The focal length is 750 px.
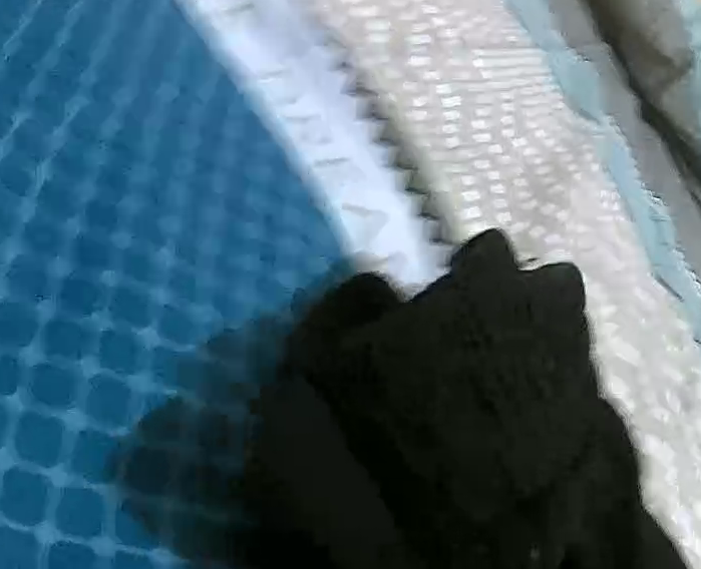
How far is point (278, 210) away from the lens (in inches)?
8.39

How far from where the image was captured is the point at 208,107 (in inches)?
8.45

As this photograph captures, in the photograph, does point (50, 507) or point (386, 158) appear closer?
point (50, 507)

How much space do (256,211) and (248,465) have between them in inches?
3.17

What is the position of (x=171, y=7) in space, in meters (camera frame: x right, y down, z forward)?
(-0.059, -0.090, 0.225)

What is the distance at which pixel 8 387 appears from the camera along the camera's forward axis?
0.439 ft

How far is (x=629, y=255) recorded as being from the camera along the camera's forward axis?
0.46 meters

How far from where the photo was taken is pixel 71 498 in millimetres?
132

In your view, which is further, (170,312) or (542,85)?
(542,85)

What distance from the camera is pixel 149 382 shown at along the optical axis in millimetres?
157

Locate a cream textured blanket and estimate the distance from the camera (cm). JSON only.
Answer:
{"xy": [437, 51], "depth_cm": 36.1}

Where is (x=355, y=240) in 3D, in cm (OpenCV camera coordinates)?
(0.1, -1.3, 23.1)

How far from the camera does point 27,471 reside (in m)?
0.13

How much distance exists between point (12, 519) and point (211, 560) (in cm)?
4.3

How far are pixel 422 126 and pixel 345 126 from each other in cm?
6.9

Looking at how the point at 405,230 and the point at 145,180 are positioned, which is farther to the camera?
the point at 405,230

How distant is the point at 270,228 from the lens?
0.677 feet

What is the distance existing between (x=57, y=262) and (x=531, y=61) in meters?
0.40
